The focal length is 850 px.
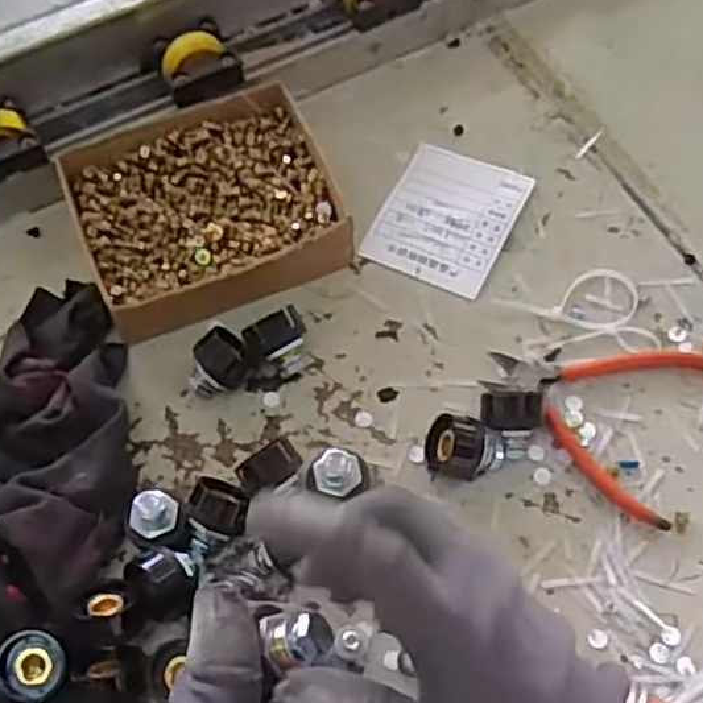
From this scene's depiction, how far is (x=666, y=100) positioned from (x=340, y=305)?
0.30 metres

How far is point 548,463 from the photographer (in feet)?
1.72

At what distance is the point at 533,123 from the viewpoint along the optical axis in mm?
663

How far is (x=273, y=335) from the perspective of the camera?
0.55 meters

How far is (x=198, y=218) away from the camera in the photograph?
0.60 metres

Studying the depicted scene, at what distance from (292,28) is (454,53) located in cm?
12.6

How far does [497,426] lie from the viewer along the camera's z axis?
1.680 ft

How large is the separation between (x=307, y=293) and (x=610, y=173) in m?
0.24

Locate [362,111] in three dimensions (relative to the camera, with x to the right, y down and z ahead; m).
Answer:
(0.007, -0.173, 0.667)

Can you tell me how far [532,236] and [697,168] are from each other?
0.441 feet

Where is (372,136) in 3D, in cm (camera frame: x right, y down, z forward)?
(1.5, -15.3, 65.7)

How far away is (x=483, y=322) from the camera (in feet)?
1.89

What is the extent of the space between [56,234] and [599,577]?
1.438 feet

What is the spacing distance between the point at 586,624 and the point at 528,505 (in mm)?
79

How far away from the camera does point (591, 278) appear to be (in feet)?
1.94

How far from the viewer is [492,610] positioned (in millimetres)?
273

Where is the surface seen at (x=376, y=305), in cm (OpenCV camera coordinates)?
(1.6, -2.8, 58.6)

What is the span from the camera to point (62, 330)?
0.55 m
